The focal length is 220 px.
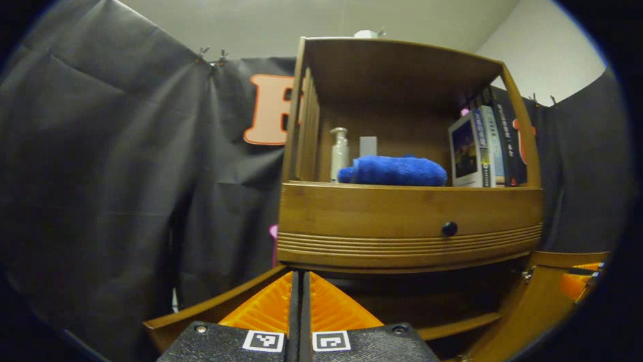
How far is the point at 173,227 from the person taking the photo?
20.79 inches

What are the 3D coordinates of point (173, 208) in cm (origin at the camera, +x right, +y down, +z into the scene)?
(-41.6, 9.6, 51.4)

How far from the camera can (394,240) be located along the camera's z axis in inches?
11.83

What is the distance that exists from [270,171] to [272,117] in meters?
0.224

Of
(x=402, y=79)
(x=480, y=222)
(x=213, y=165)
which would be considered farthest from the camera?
(x=213, y=165)

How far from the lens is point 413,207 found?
0.307m

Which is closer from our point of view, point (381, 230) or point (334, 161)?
point (381, 230)

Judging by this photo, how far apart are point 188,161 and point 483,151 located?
2.752 ft

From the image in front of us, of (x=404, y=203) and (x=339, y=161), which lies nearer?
(x=404, y=203)

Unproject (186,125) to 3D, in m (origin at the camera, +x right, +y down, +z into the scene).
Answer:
(-0.449, -0.206, 0.610)

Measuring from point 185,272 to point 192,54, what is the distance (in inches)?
36.18

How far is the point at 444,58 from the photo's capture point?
0.420m

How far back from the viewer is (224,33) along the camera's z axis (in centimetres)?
75.9

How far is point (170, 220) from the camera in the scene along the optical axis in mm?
509

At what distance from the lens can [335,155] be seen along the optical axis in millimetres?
575

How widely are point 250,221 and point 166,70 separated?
662mm

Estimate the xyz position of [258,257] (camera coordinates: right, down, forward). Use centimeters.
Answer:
(-20.1, 28.7, 65.7)

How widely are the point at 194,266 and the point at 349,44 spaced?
83.7cm

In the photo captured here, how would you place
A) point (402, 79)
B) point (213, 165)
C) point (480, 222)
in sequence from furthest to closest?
1. point (213, 165)
2. point (402, 79)
3. point (480, 222)

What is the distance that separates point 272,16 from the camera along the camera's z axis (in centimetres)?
70.7

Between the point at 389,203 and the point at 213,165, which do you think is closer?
the point at 389,203

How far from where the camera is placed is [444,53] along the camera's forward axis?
40.1 centimetres

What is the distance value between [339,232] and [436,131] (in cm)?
58.1
